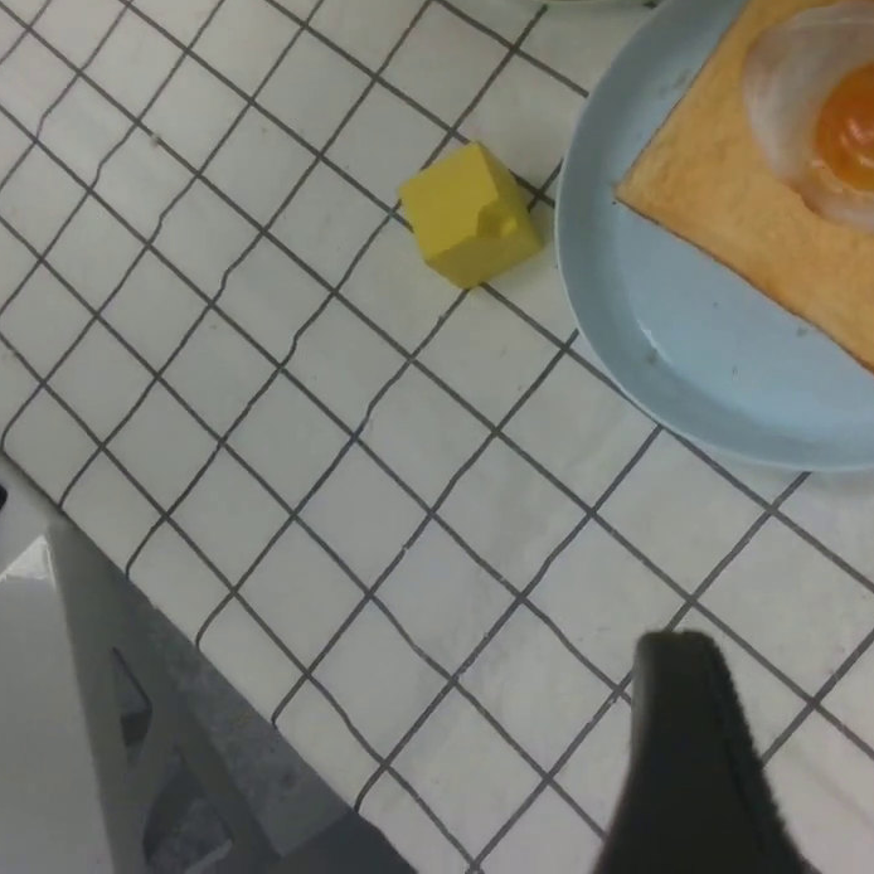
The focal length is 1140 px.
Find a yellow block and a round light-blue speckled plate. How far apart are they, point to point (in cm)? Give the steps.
Yellow block: at (465, 210), depth ≈ 41.0 cm
Round light-blue speckled plate: at (746, 380), depth ≈ 38.8 cm
Difference in the image plane ≈ 11.4 cm
Depth difference = 41.0 - 38.8 = 2.2 cm
Straight-line distance = √(difference in the image plane² + depth difference²) = √(11.4² + 2.2²) = 11.6 cm
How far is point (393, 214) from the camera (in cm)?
46.5
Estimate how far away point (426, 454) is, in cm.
43.7
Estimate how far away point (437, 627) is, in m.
0.419
